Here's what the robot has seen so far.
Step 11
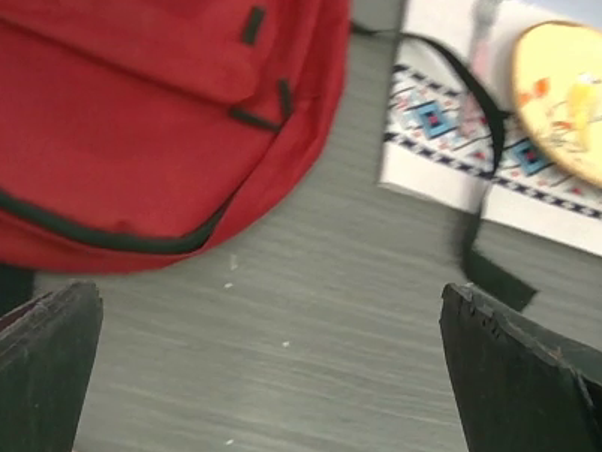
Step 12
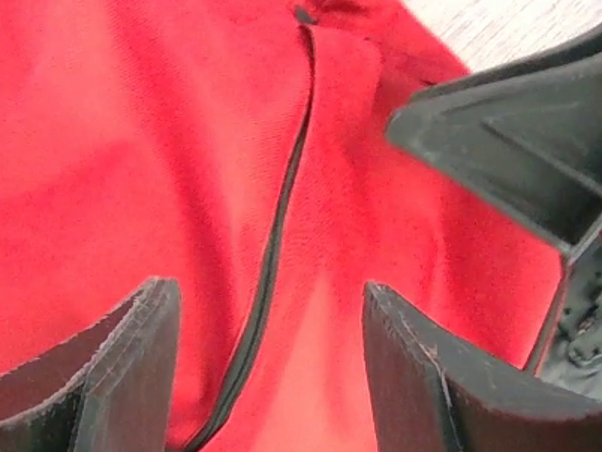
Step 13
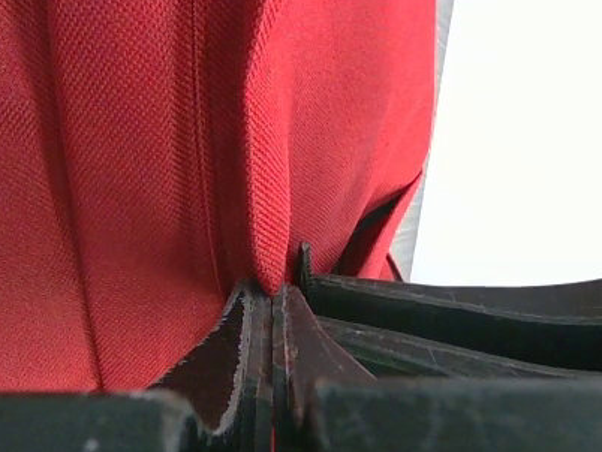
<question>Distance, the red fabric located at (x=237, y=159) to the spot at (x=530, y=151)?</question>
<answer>Just about 68.6 cm.</answer>
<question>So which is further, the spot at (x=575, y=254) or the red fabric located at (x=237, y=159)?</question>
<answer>My answer is the spot at (x=575, y=254).</answer>
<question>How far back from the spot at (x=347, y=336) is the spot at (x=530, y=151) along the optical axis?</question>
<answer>by 59.3 cm</answer>
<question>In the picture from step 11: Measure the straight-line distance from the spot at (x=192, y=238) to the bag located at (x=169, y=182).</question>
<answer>Approximately 3.9 cm.</answer>
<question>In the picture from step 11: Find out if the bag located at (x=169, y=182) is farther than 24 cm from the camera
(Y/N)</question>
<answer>Y</answer>
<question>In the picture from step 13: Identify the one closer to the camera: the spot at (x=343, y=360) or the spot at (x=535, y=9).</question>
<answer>The spot at (x=343, y=360) is the nearer one.</answer>
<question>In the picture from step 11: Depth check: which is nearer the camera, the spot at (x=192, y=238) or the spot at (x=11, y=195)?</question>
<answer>That would be the spot at (x=11, y=195).</answer>
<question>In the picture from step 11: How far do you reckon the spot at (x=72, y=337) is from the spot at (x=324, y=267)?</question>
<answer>Looks like 30.8 cm.</answer>
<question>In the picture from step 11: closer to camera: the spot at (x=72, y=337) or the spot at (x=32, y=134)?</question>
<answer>That's the spot at (x=72, y=337).</answer>
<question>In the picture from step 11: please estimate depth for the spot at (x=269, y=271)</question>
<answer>It's about 41.4 cm away.</answer>
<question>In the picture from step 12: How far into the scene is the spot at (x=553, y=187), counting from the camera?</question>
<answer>Somewhere near 20.7 cm.</answer>
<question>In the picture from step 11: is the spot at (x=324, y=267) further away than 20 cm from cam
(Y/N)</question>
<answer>Y</answer>
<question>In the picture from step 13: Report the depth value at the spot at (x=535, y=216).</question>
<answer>74.5 cm from the camera.</answer>
